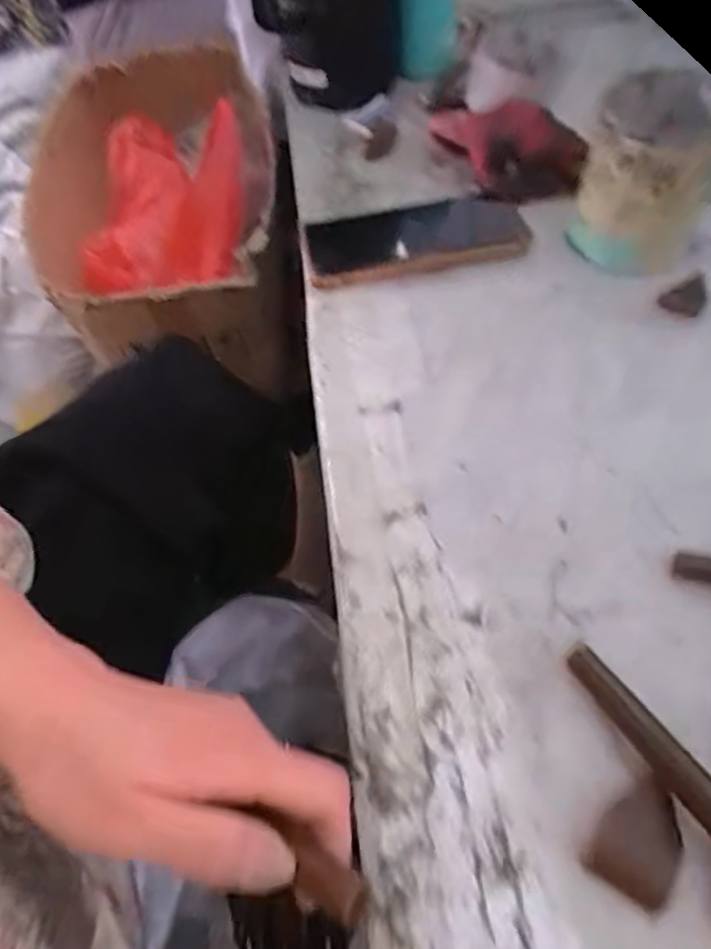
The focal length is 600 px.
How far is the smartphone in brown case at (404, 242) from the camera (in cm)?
44.2
